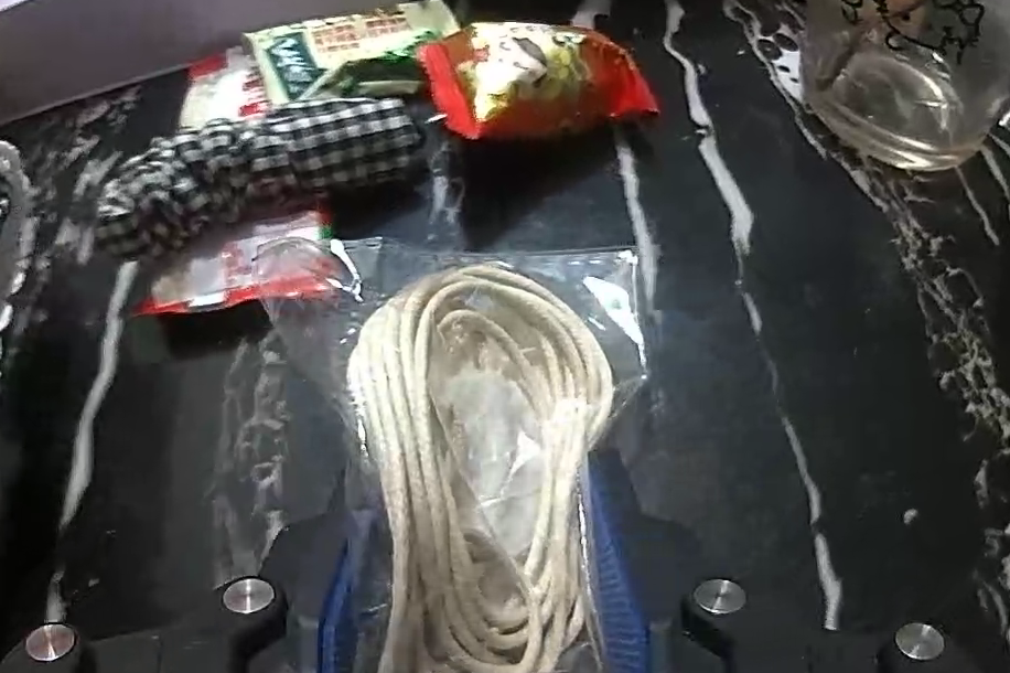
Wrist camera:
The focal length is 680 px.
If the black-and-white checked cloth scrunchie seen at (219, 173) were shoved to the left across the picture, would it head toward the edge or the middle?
the edge

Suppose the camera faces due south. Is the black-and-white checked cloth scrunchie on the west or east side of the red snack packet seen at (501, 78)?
east

